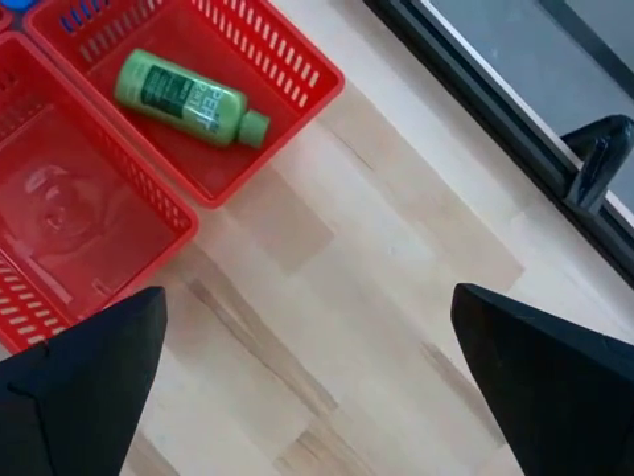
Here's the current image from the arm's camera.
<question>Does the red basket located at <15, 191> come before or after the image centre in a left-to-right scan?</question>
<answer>Before.</answer>
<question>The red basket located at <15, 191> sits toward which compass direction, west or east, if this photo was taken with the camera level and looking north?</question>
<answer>West.</answer>
